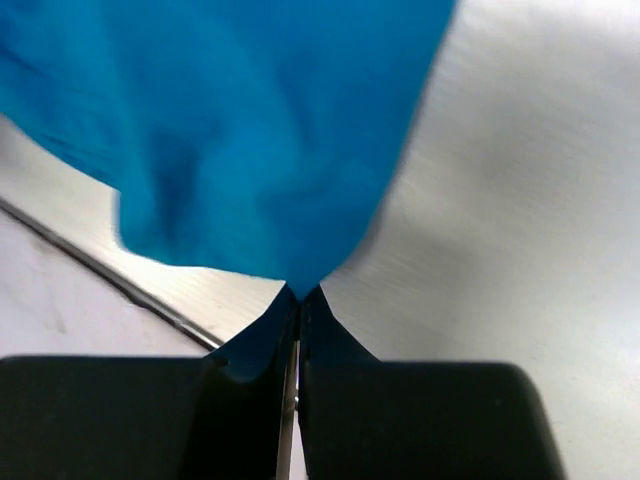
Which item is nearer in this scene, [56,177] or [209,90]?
[209,90]

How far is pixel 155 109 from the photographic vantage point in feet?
0.448

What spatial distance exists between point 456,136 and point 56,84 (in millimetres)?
153

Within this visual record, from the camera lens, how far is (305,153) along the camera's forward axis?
12.2 centimetres

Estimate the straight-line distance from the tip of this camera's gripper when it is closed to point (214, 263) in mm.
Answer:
39

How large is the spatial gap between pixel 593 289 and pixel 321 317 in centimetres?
7.9

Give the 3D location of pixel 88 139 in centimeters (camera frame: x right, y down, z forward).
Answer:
(-9.2, -4.2, 15.5)

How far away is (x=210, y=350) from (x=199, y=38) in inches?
5.95

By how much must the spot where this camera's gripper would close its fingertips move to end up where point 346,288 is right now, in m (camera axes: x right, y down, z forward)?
(0.016, 0.000, 0.001)

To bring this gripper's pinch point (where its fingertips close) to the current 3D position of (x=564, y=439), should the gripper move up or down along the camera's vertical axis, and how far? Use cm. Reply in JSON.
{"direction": "down", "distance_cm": 5.4}

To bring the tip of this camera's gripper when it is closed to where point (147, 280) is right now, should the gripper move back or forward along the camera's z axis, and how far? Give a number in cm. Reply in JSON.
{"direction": "forward", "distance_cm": 5.7}

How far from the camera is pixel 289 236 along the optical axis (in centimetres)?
14.1

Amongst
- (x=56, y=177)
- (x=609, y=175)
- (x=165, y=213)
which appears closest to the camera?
(x=609, y=175)

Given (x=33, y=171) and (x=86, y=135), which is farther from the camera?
(x=33, y=171)

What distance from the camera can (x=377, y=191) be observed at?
0.408ft

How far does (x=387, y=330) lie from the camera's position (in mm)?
152

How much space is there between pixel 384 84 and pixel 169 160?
0.081 metres

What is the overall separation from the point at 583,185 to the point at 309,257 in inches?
3.40

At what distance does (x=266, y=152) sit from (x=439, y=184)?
5.5cm

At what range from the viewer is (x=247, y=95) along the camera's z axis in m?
0.122

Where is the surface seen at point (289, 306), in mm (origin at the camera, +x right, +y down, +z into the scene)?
(-9, 17, 112)

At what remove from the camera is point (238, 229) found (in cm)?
14.7

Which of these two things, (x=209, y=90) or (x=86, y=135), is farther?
(x=86, y=135)

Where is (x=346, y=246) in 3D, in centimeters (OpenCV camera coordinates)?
(0.9, 0.0, 13.9)

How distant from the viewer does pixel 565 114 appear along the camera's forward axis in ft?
0.311

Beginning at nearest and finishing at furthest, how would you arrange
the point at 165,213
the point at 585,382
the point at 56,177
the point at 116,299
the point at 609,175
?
the point at 609,175
the point at 585,382
the point at 165,213
the point at 56,177
the point at 116,299

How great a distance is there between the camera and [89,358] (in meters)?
0.034
